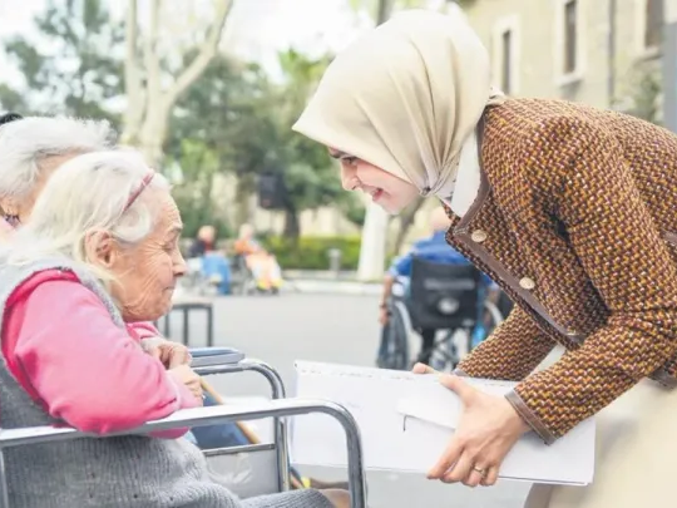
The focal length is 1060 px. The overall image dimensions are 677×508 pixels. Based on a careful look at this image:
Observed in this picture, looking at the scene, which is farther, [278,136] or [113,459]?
[278,136]

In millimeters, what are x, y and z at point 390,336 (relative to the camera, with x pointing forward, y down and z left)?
(7991, 621, -391)

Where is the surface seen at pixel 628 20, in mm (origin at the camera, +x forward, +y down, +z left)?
(22275, -4897, -6095)

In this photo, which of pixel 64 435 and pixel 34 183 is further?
pixel 34 183

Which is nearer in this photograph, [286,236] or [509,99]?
[509,99]

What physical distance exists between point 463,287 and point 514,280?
5.58 metres

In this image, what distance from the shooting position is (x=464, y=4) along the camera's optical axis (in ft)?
106

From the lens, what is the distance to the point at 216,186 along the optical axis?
48396 mm

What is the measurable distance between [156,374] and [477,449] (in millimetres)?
496

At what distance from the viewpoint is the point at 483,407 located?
149 cm

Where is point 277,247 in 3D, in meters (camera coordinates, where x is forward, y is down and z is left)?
(37.06, -0.22, 2.11)

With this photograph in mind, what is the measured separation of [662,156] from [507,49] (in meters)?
28.7

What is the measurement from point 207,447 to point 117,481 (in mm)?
1312

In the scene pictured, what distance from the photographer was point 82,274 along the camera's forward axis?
165cm

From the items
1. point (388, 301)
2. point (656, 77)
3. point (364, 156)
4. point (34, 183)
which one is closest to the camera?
point (364, 156)

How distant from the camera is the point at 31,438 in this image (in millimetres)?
1522

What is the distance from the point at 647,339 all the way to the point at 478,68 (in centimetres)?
45

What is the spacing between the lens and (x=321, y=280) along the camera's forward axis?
29.1 meters

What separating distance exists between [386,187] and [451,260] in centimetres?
557

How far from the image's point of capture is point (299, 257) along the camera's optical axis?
36.1 meters

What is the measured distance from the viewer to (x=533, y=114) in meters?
1.50

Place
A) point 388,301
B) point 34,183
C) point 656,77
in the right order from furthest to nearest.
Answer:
point 656,77 → point 388,301 → point 34,183

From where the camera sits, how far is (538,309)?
1585 millimetres
